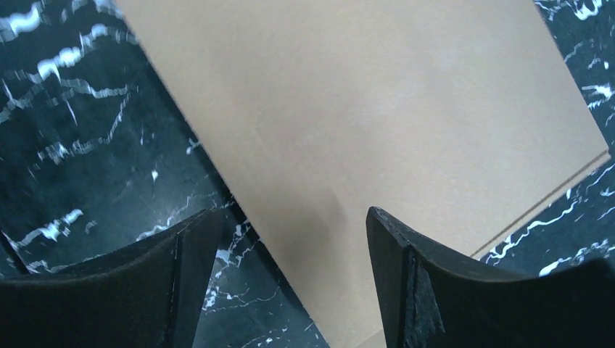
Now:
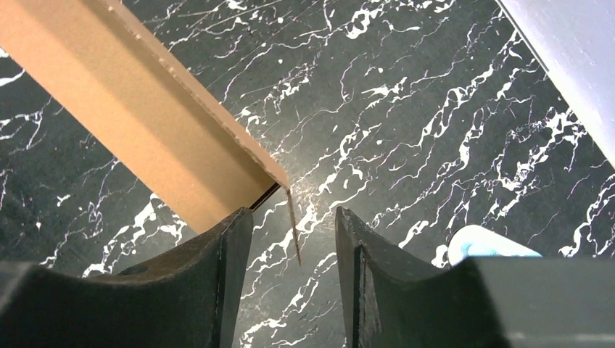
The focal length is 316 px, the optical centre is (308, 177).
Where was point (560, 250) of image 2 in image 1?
out of view
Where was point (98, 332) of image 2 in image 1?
on the gripper
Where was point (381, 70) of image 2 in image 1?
[607, 65]
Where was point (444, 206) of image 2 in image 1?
out of view
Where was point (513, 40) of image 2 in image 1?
out of view
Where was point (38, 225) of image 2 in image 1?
[154, 175]
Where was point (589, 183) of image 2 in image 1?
out of view
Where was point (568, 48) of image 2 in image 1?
out of view
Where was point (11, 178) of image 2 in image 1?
[134, 100]
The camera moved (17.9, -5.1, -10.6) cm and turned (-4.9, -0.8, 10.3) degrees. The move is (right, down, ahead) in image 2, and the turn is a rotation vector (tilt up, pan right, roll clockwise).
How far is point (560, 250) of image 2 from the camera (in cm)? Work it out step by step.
Same point in image 1: out of view, so can't triangulate
Depth ≈ 44.8 cm
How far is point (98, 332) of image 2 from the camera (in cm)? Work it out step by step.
Same point in image 1: it moves with the camera, so can't triangulate
Depth ≈ 4.5 cm
